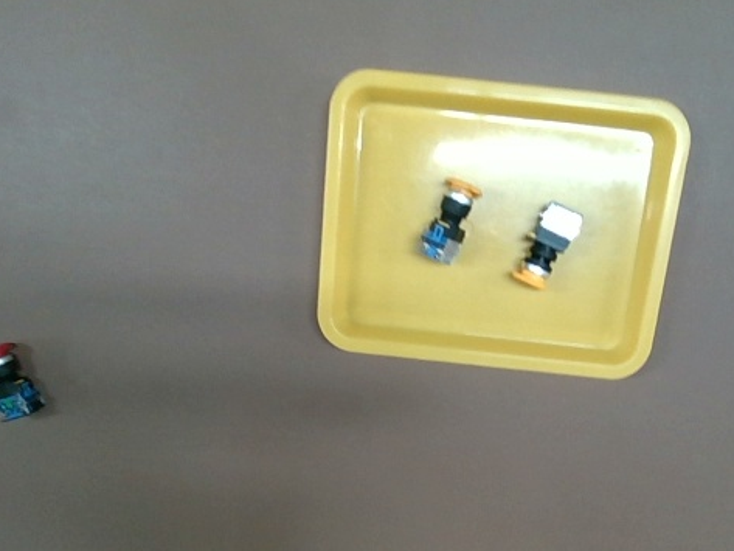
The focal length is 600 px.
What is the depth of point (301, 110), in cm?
57.8
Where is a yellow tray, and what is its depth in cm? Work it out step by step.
Pixel: (602, 154)
Endpoints: (325, 206), (669, 242)
Apparent size = √((669 − 325)² + (242 − 206)²) = 346 px
Physical size ≈ 33.0 cm
Depth = focal length × physical size ÷ apparent size = 600 × 33.0 ÷ 346 = 57.2 cm
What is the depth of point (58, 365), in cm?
64.9
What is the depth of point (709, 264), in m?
0.60
